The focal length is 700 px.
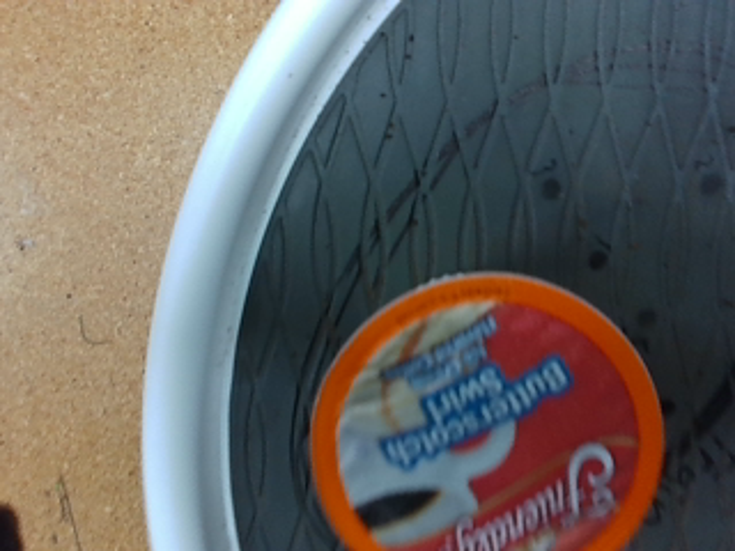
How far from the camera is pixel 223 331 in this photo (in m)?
0.147

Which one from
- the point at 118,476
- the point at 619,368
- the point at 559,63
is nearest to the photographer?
the point at 619,368

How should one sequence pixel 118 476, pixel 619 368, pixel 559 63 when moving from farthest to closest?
pixel 118 476
pixel 559 63
pixel 619 368

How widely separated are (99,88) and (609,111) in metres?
0.257

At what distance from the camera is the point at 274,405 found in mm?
151

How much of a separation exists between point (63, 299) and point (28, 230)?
0.118ft

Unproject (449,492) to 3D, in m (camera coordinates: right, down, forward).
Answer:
(0.010, 0.032, 0.103)

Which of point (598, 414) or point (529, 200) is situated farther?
point (529, 200)

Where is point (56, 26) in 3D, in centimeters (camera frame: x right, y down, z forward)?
(-14.5, -11.2, 31.8)

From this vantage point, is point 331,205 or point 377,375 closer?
point 377,375

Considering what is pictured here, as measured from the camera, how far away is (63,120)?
1.064 ft

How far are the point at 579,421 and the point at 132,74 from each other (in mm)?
282

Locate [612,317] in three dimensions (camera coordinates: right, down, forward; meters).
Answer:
(0.047, 0.009, 0.143)

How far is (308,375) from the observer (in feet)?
0.491

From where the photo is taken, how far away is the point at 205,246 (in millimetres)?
137

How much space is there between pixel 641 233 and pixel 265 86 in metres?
0.078

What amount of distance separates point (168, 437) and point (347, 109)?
0.075 metres

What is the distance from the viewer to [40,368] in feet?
1.137

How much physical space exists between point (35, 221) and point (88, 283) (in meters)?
0.038

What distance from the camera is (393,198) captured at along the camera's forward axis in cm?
14.2

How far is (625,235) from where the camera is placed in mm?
140

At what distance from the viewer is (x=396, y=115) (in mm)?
139

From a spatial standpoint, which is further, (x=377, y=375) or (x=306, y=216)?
(x=306, y=216)
